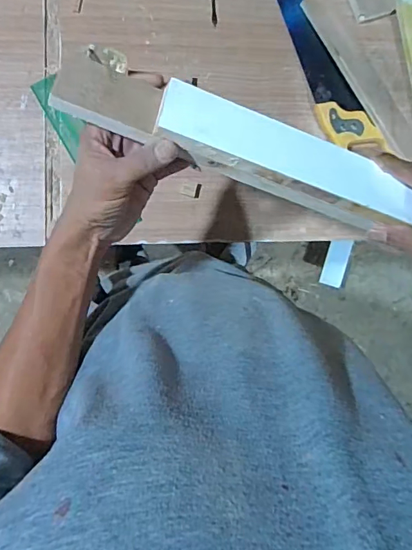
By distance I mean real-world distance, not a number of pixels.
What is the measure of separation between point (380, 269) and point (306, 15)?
102.8 cm

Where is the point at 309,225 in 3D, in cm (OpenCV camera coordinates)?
(15.7, -8.6, 71.2)

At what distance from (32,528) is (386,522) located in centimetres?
15.9

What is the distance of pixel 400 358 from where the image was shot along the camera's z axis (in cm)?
156.7

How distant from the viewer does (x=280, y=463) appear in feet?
0.844

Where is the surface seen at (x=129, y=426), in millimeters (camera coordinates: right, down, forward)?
(-43, 78, 257)

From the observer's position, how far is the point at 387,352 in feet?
5.109

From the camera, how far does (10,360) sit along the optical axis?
0.394 meters

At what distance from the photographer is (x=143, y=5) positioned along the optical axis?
2.108 feet

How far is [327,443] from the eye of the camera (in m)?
0.263

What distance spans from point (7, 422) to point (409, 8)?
78.3 cm

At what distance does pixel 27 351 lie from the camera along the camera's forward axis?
39.7 cm

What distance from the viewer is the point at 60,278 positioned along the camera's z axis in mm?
392

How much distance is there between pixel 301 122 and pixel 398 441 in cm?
53.8

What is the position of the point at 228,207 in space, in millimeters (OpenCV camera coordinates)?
(31, -111, 695)

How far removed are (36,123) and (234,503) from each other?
1.928 ft

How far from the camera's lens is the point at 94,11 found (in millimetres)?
629
